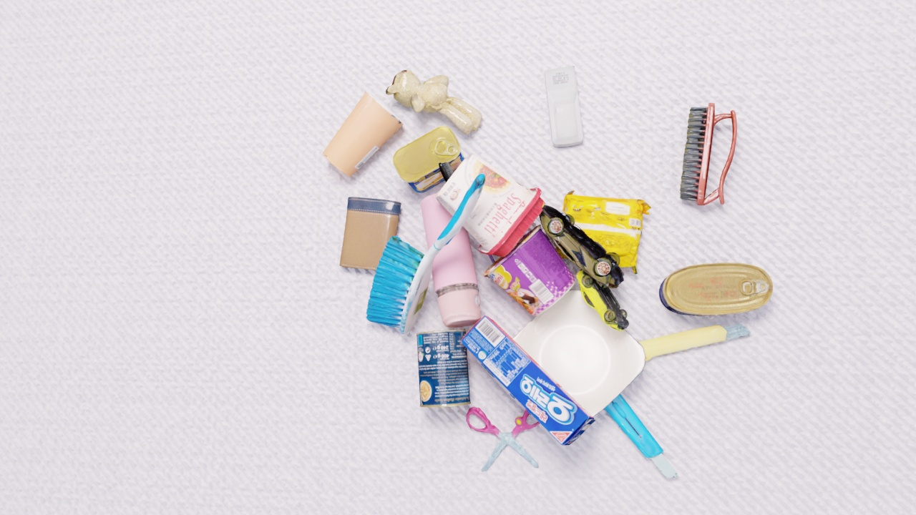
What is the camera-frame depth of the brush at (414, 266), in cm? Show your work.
Edge pixels: (481, 173), (398, 331)
True size parallel to the image plane ~ 25.1 cm
Size in the image = sqrt((481 - 398)**2 + (331 - 173)**2) = 178 px
Focal length ~ 660 px
Depth = focal length * true size / size in the image = 660 * 25.1 / 178 = 93.1 cm
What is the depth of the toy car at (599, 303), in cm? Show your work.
Edge pixels: (577, 272), (627, 327)
True size parallel to the image plane ~ 10.6 cm
Size in the image = sqrt((627 - 577)**2 + (327 - 272)**2) = 74 px
Depth = focal length * true size / size in the image = 660 * 10.6 / 74 = 94.5 cm
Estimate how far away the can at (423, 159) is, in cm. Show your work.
Edge pixels: (399, 176), (458, 141)
True size parallel to the image plane ~ 10.6 cm
Size in the image = sqrt((458 - 399)**2 + (176 - 141)**2) = 69 px
Depth = focal length * true size / size in the image = 660 * 10.6 / 69 = 101.4 cm
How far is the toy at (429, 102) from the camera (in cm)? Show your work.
Edge pixels: (393, 77), (482, 117)
True size parallel to the image plane ~ 15.4 cm
Size in the image = sqrt((482 - 393)**2 + (117 - 77)**2) = 98 px
Depth = focal length * true size / size in the image = 660 * 15.4 / 98 = 103.7 cm
